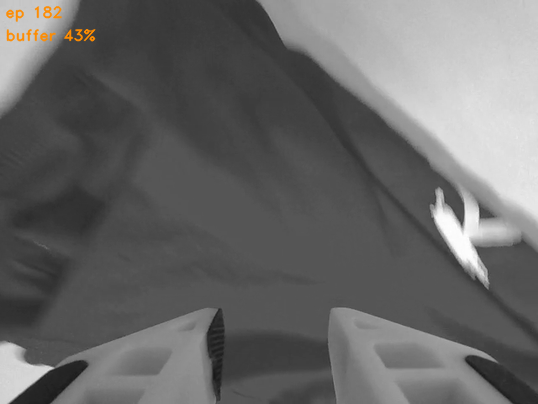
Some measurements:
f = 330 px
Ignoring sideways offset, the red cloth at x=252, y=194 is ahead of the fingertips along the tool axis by 0.08m.
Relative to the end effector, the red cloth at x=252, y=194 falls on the left.
